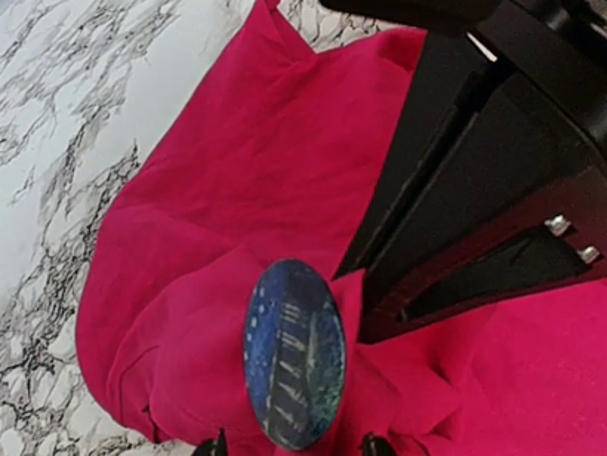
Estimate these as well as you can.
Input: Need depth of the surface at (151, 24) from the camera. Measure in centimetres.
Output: 37
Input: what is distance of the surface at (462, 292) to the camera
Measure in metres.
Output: 0.12
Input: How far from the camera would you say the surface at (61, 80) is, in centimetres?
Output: 37
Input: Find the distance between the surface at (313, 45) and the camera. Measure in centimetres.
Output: 34
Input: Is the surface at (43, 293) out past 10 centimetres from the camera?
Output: Yes.
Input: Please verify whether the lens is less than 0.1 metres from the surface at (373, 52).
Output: No.
